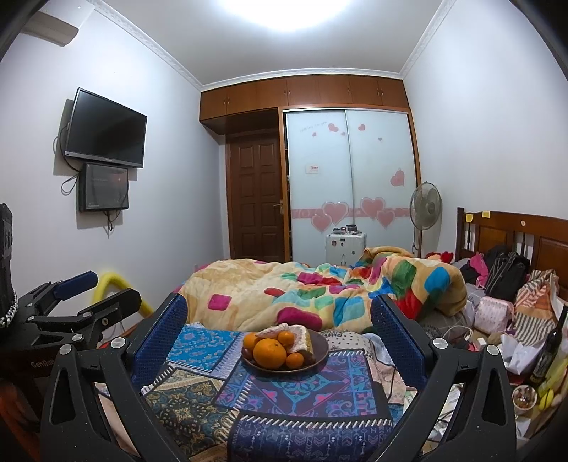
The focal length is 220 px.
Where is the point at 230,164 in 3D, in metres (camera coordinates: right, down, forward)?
(-0.674, -1.038, 3.031)

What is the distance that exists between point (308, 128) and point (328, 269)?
5.496 feet

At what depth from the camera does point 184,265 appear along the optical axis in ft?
7.00

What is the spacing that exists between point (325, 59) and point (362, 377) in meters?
2.69

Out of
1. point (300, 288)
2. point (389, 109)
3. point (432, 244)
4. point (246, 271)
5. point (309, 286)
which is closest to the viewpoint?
point (300, 288)

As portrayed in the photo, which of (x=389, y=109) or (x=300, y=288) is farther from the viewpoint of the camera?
(x=389, y=109)

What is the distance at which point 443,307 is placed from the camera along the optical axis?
2.088ft

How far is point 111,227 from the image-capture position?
118.4 cm

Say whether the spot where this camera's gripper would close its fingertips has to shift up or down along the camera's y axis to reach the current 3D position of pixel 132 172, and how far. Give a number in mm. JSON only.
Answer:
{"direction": "up", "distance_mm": 528}

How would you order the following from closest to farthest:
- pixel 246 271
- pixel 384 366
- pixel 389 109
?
pixel 384 366 < pixel 246 271 < pixel 389 109

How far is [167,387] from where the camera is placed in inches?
12.23

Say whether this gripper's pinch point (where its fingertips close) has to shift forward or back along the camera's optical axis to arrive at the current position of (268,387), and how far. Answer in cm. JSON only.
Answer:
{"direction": "forward", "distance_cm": 20.9}

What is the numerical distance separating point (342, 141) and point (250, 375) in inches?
92.15

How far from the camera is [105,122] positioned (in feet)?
3.10

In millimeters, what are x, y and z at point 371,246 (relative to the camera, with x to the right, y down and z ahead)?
(1002, 108, 2205)

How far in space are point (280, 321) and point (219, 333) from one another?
0.23 m

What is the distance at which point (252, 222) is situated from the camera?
120.43 inches

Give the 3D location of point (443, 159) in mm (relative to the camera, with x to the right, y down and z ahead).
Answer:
(1503, -696, 1482)

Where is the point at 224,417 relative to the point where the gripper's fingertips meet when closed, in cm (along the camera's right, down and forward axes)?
(-8.6, 25.3, 12.5)

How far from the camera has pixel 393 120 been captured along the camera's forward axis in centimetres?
199.9

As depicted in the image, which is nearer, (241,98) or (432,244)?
(432,244)

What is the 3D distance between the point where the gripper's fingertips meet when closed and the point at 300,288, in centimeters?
88.1

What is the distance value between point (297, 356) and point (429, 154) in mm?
2285

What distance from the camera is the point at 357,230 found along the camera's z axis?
2.03 meters

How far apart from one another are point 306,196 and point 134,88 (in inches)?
79.27

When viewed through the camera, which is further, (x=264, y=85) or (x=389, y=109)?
(x=264, y=85)

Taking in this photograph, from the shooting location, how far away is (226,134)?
2970mm
